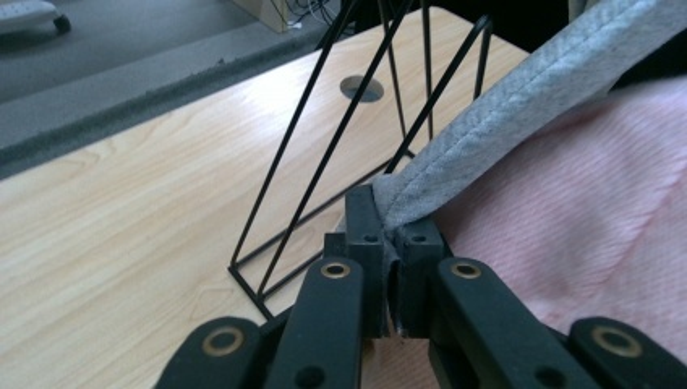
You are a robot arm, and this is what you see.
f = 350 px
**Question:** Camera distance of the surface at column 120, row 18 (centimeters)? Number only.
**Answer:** 145.4

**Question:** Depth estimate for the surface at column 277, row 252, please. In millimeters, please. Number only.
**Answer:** 209

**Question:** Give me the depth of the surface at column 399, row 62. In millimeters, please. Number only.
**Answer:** 428

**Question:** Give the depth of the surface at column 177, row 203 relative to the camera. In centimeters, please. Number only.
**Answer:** 27.2

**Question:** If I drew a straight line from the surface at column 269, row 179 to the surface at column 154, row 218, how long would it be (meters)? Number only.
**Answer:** 0.117

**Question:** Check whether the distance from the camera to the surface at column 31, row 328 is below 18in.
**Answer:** yes

